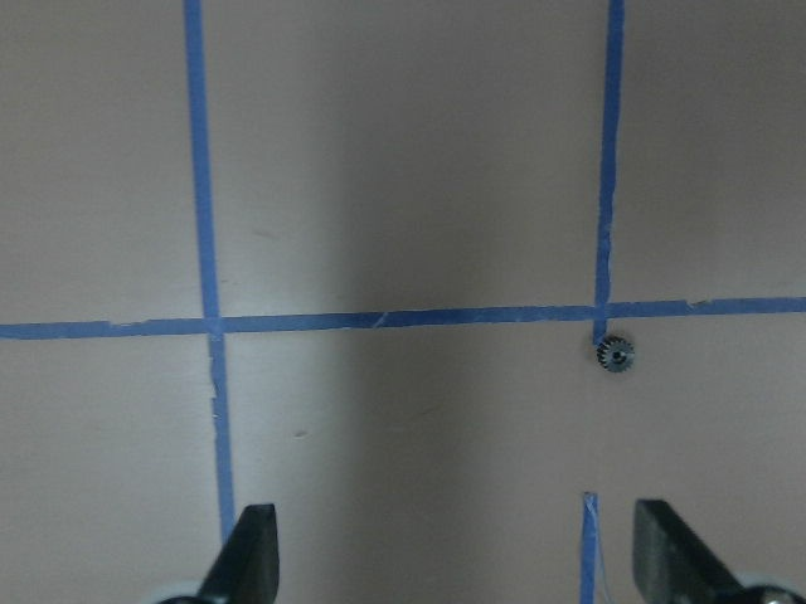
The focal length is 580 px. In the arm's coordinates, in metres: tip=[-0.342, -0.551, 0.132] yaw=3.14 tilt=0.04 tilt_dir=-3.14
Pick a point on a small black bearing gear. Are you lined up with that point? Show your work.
Small black bearing gear: at (613, 351)
Spot straight below the gripper: (416, 361)
Offset right in the picture ≈ 0.122 m
Offset up in the picture ≈ 0.002 m
Picture right, in the arm's axes = (cos(yaw), sin(yaw)) = (cos(3.14), sin(3.14)) = (-1.000, 0.002)
Picture up, in the arm's axes = (-sin(yaw), cos(yaw)) = (-0.002, -1.000)
Move = offset right × picture right + offset up × picture up = 0.122 × (-1.000, 0.002) + 0.002 × (-0.002, -1.000) = (-0.122, -0.002) m
Target = tip + move = (-0.342, -0.551) + (-0.122, -0.002) = (-0.464, -0.553) m
Distance to move = √((-0.122)² + (-0.002)²) = 0.122 m
Lined up (within 0.02 m)? 0.122 ≥ 0.02, so no
